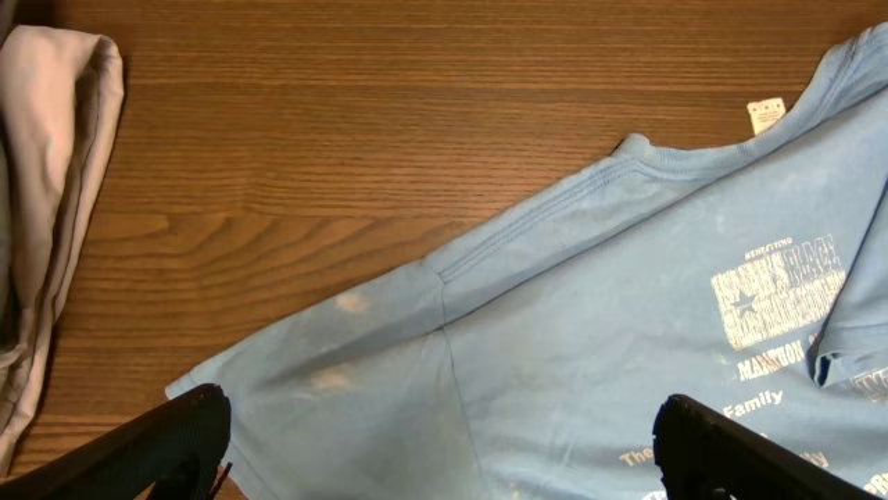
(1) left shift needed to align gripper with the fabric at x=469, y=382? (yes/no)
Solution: no
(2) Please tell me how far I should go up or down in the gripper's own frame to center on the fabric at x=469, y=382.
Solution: down by 125 mm
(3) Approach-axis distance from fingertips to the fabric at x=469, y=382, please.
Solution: 146 mm
